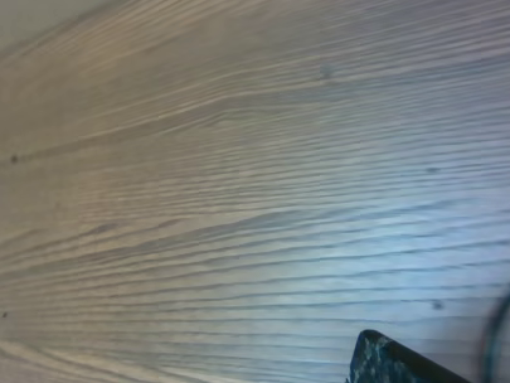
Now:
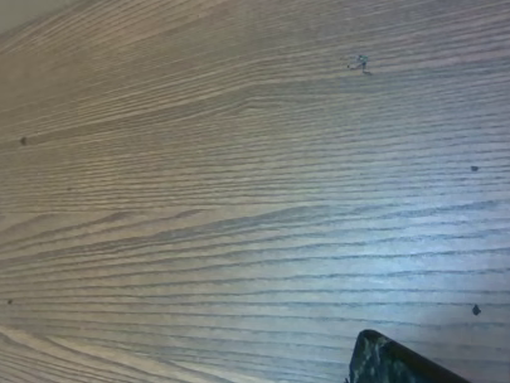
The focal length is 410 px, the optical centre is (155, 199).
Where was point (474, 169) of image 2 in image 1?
[432, 170]
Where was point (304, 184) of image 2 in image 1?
[276, 191]
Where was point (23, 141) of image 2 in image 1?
[14, 159]
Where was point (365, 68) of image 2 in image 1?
[329, 78]
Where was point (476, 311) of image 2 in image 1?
[438, 307]
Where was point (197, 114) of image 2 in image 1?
[175, 127]
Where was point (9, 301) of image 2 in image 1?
[4, 315]
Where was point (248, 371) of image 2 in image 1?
[230, 373]
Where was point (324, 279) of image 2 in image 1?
[297, 281]
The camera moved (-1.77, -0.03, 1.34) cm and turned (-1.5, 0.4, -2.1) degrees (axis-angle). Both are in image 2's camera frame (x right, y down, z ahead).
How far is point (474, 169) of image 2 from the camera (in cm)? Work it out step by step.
Match in image 1: (432, 170)
Lens distortion: small
Corrected for the turn = (432, 170) rotated by (1.5, -0.4, 2.1) degrees = (429, 169)
Shift in x = 429 - 474 = -45 px
Pixels from centre = 429 - 155 = 274 px
Depth = (focal length * move right - pixels from centre * move ahead) / shift = (410 * (-1.77) - 274 * 1.34) / (-45) = (-725.7 - 367.16) / (-45) = -1092.86 / (-45) = 24.3 cm
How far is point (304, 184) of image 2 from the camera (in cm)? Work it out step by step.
Match in image 1: (276, 191)
Lens distortion: small
Corrected for the turn = (276, 191) rotated by (1.5, -0.4, 2.1) degrees = (273, 185)
Shift in x = 273 - 304 = -31 px
Pixels from centre = 273 - 155 = 118 px
Depth = (focal length * move right - pixels from centre * move ahead) / shift = (410 * (-1.77) - 118 * 1.34) / (-31) = (-725.7 - 158.12) / (-31) = -883.82 / (-31) = 28.5 cm
